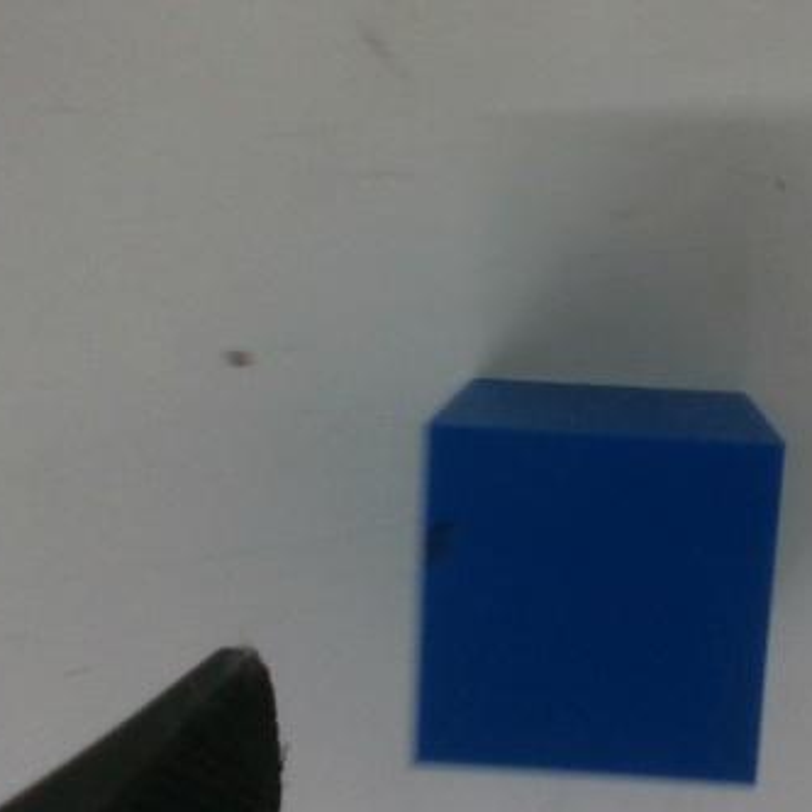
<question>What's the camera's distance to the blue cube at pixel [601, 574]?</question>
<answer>15.2 centimetres</answer>
